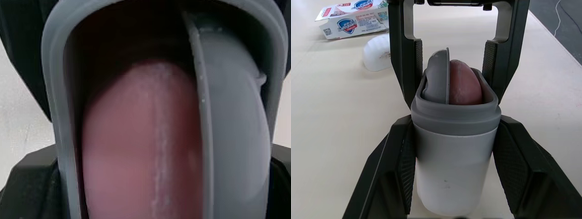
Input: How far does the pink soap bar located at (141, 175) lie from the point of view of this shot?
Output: 6.0 centimeters
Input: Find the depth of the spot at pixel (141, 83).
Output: 6.1 centimeters
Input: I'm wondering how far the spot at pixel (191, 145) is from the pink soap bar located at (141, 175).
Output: 0.9 centimeters
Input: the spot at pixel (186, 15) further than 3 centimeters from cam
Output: Yes
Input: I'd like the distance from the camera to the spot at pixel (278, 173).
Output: 7.1 centimeters
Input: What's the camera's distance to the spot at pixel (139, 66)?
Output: 6.3 centimeters
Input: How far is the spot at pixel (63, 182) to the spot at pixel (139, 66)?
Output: 2.5 centimeters
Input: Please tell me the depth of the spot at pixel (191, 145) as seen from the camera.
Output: 6.0 centimeters
